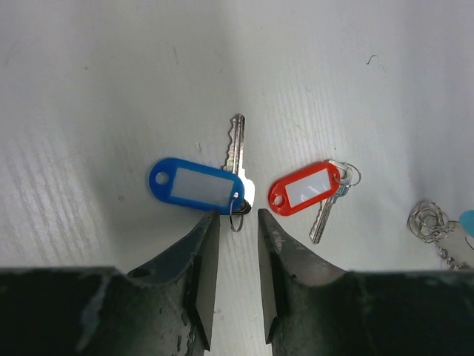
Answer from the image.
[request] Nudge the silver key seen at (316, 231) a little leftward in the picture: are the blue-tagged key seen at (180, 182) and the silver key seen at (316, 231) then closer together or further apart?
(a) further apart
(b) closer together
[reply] (b)
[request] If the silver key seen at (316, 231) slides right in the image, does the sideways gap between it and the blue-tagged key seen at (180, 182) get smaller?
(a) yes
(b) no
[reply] (b)
